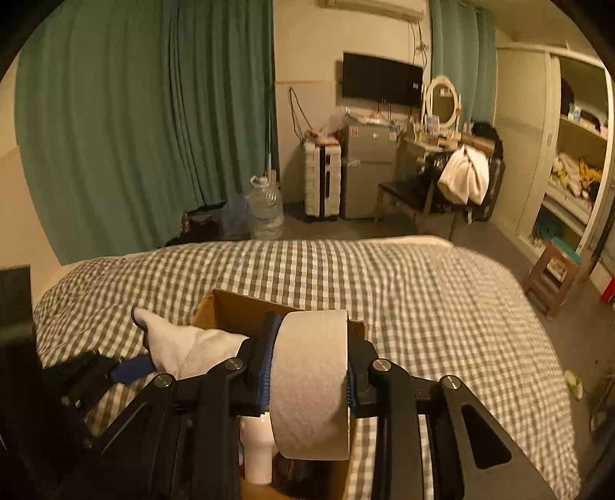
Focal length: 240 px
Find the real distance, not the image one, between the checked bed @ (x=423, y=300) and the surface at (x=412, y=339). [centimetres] roughly 9.1 cm
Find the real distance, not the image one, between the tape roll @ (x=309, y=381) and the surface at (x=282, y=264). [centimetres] roughly 34.2 cm
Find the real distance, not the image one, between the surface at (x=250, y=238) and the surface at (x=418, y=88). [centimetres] roughly 200.8 cm
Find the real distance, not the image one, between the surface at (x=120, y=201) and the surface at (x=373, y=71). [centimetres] roughly 215.0 cm
